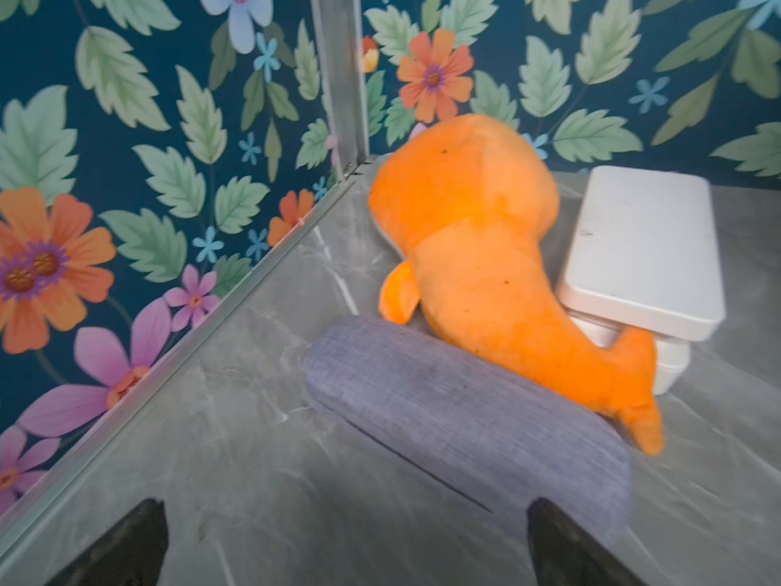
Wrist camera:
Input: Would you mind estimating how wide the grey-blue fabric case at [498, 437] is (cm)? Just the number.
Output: 5.7
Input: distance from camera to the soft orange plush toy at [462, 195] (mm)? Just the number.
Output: 221
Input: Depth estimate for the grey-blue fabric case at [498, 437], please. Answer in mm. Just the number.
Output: 156
